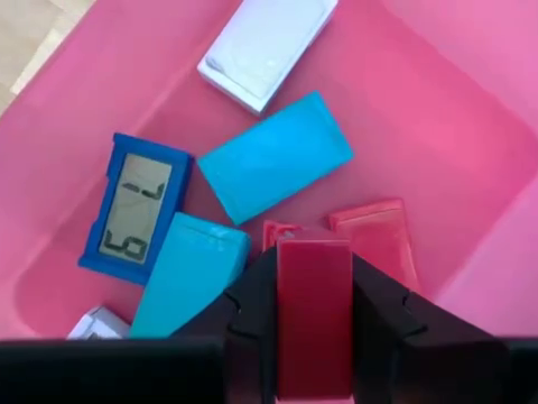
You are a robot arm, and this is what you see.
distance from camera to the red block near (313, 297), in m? 0.081 metres
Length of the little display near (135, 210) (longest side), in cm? 6.2 centimetres
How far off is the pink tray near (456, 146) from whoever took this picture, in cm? 17.9 centimetres
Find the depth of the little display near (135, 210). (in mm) 163 millimetres
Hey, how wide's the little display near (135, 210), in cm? 3.2 centimetres
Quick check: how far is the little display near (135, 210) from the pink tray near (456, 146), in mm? 156 millimetres
